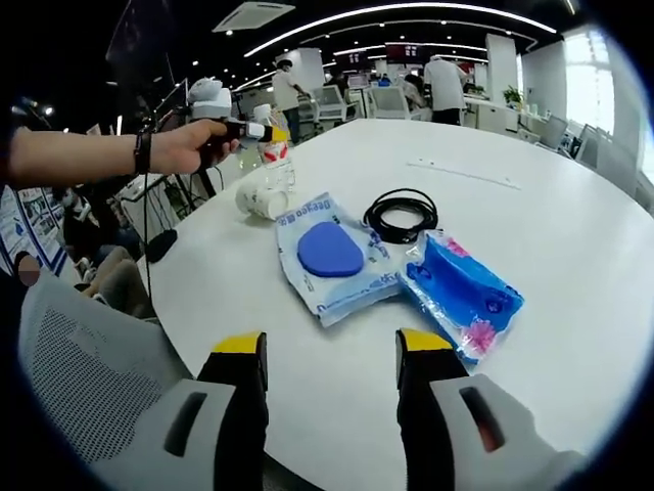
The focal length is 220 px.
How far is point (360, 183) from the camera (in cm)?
43.0
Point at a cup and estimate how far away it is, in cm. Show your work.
Position in the image: (264, 202)
Edges: (258, 214), (265, 186)
Size in pixels = sqrt((265 - 258)**2 + (214 - 186)**2) = 29 px
Real size ~ 5.0 cm
Depth = focal length * real size / size in pixels = 220 * 5.0 / 29 = 37.9 cm
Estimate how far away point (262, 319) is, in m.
0.225
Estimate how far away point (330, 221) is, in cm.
33.0
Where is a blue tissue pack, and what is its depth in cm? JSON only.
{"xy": [471, 306], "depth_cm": 16.9}
